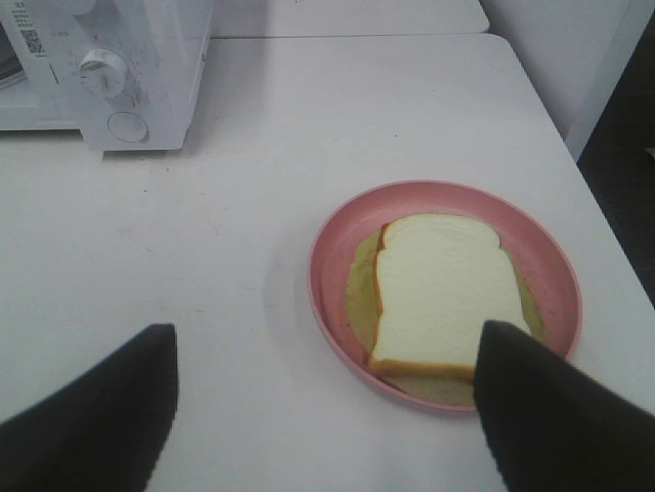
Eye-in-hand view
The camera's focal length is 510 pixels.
the spot at [158, 73] z distance from camera	450 mm.
sensor-to-spot at [508, 148] distance	543 mm.
real distance the spot at [637, 162] to the spot at [508, 148]	1172 mm.
viewer distance to the spot at [521, 473]	100 mm.
the spot at [481, 416] range from camera	119 mm.
